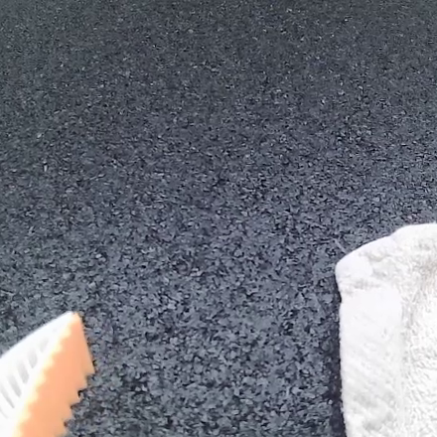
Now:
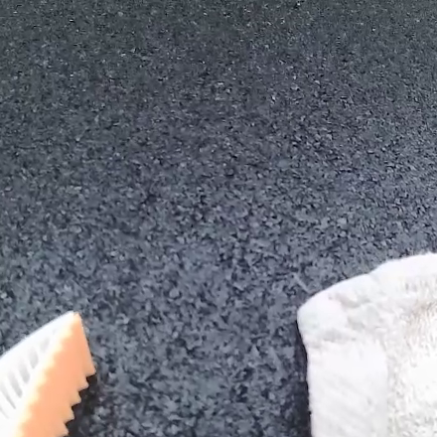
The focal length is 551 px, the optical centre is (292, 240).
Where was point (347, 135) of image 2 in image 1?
[384, 131]
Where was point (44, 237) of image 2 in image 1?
[134, 211]
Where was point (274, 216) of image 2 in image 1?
[320, 195]
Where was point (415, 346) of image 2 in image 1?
[430, 296]
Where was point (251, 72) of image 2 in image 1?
[304, 80]
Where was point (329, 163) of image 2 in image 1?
[367, 153]
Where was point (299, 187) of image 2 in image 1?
[342, 173]
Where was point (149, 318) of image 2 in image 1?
[218, 271]
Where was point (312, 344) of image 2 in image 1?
[345, 290]
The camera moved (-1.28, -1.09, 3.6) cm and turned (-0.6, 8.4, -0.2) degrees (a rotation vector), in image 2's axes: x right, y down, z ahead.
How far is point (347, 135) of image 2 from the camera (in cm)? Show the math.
Same point in image 1: (384, 131)
Lens distortion: small
Corrected for the turn = (384, 131) rotated by (0.6, -8.4, 0.2) degrees = (303, 127)
Shift in x = 303 - 347 = -44 px
Pixels from centre = 303 - 292 = 11 px
Depth = (focal length · move right - pixels from centre · move ahead) / shift = (551 · (-1.28) - 11 · 3.6) / (-44) = (-705.28 - 39.6) / (-44) = -744.88 / (-44) = 16.9 cm
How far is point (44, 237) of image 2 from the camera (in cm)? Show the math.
Same point in image 1: (134, 211)
Lens distortion: too large to triangulate
Estimated depth ≈ 12.9 cm
